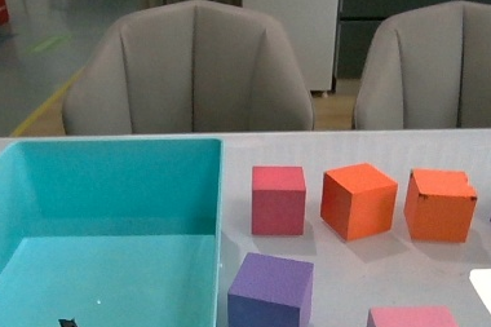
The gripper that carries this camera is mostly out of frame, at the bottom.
how far forward along the gripper's pointing direction is the block at pixel (271, 291) relative to the finger tips -> 24.1 centimetres
